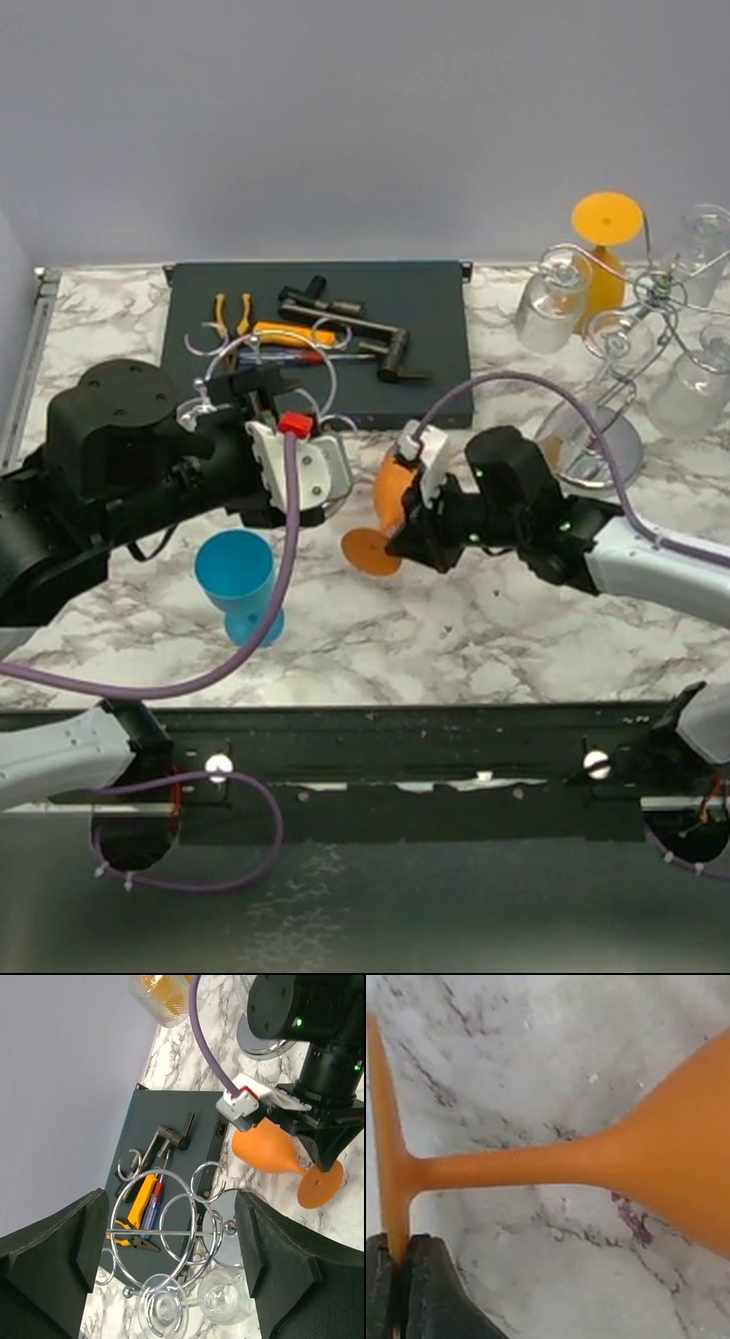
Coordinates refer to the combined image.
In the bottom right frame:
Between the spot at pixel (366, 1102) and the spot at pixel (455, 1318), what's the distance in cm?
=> Around 17.2cm.
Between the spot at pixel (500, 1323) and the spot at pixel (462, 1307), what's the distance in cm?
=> Around 14.2cm.
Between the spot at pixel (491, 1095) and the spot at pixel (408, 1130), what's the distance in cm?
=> Around 3.3cm.
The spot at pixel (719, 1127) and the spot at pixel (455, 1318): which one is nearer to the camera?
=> The spot at pixel (455, 1318).
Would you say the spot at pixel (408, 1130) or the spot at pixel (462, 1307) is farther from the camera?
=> The spot at pixel (408, 1130).
